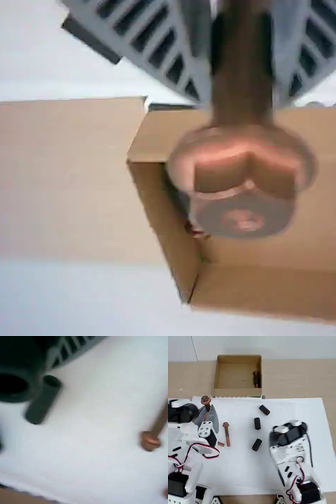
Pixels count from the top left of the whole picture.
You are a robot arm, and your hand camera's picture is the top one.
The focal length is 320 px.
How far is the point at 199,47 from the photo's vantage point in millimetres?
78

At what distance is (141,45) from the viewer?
0.08m

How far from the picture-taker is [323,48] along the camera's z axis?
74 mm

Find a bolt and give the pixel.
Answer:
(240,179)

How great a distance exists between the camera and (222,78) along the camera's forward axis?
0.274ft

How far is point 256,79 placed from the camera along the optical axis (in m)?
0.08

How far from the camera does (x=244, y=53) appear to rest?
3.29 inches
